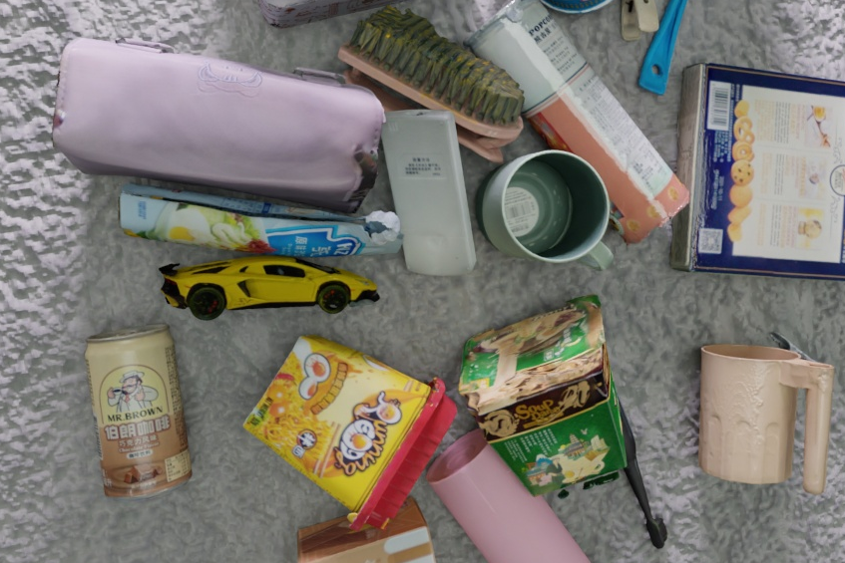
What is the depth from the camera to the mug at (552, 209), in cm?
71.7
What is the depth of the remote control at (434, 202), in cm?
69.9
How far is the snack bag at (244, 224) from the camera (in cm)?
65.5
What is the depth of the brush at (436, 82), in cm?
70.1
